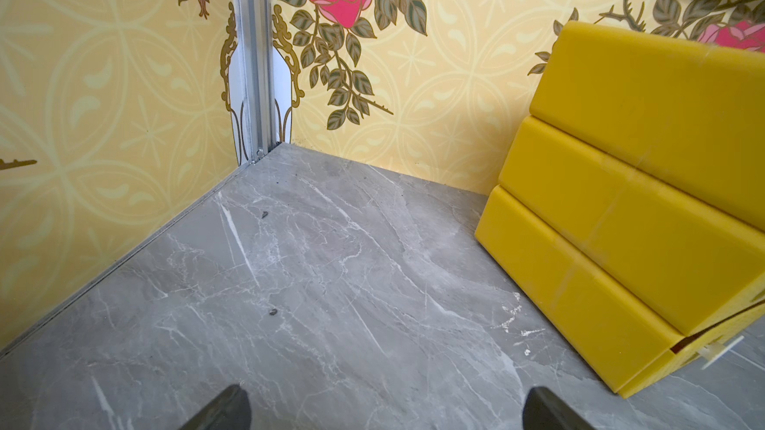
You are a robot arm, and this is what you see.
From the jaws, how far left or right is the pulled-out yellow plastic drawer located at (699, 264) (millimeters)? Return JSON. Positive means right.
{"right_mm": 201}
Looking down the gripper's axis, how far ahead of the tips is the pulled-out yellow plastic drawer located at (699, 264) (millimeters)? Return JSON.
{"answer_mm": 94}
